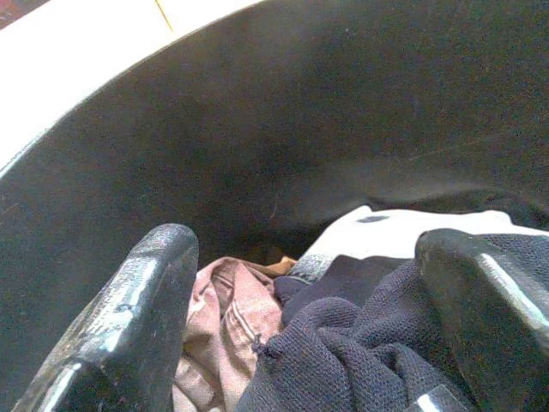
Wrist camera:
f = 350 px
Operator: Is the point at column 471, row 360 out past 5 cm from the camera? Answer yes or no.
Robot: Yes.
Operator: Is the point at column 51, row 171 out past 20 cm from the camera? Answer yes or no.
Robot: No.
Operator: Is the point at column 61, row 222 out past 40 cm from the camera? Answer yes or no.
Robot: No.
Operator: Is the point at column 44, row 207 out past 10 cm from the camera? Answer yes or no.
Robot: Yes.
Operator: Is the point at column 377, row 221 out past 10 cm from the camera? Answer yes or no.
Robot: Yes.
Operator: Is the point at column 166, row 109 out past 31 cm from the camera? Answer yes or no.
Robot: No.
